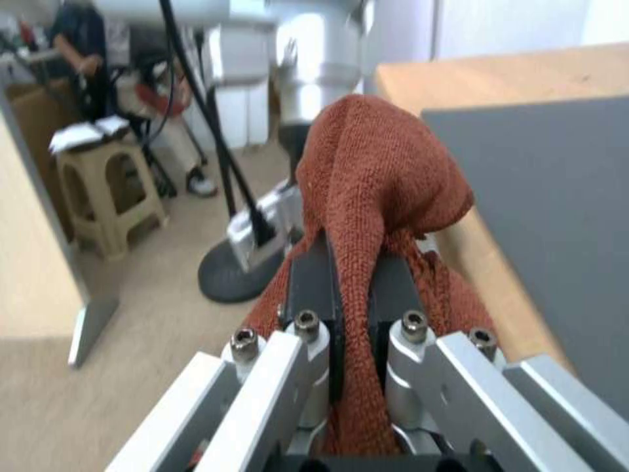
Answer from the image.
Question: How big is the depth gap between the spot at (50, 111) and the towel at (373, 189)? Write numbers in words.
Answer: One thousand four hundred fifty-one millimetres

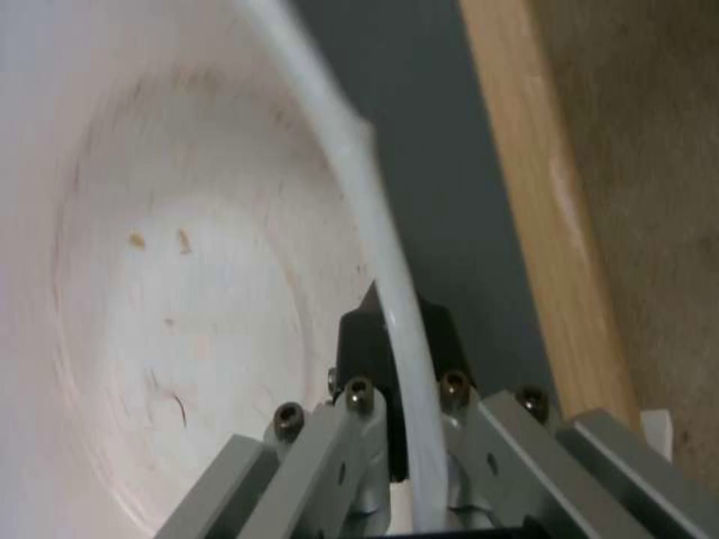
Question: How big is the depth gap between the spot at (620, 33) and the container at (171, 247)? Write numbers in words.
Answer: Five hundred forty millimetres

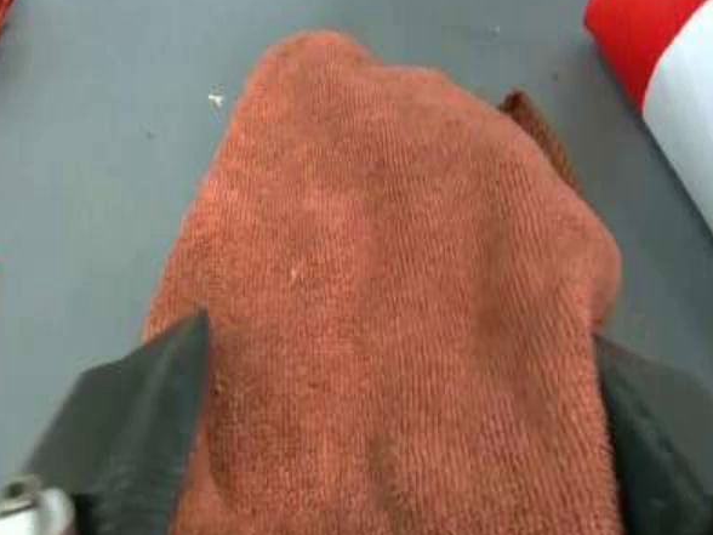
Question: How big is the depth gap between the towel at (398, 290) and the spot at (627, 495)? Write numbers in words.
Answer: Forty-one millimetres

